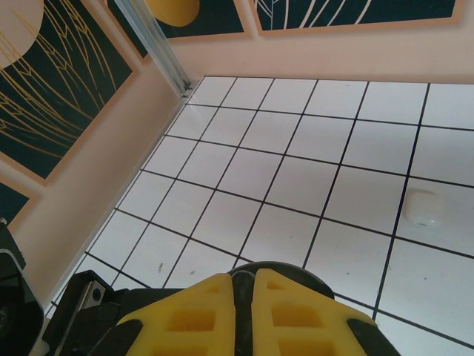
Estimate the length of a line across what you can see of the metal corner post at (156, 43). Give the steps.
True size ≈ 5.5 cm
Edge pixels: (147, 50), (166, 38)
Apparent size = √((166 - 147)² + (50 - 38)²) = 22 px
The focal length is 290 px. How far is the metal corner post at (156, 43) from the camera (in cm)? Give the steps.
Distance from the camera = focal length · true size / apparent size = 290 · 5.5 / 22 = 72.5 cm
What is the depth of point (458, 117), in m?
0.46
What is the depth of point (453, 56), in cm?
46.5
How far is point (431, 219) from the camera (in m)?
0.39
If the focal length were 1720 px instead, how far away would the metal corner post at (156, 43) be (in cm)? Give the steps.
Distance from the camera = focal length · true size / apparent size = 1720 · 5.5 / 22 = 430.0 cm
